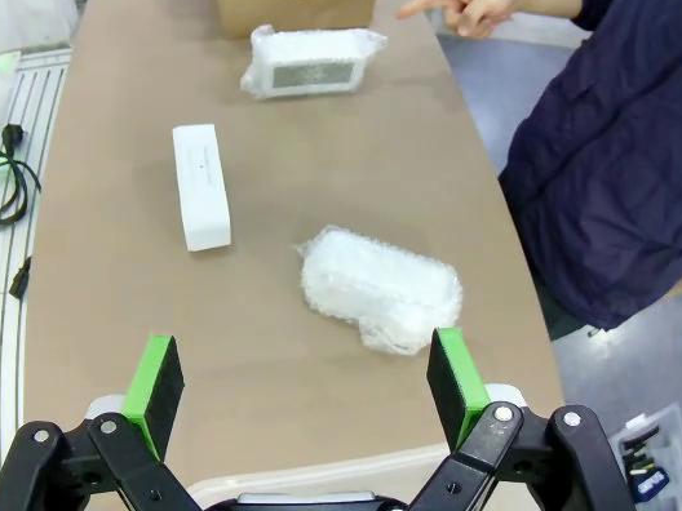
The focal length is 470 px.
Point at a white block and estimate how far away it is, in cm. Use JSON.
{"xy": [203, 200], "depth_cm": 46.8}
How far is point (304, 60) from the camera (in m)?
0.58
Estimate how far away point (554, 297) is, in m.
0.66
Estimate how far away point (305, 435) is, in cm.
42.7
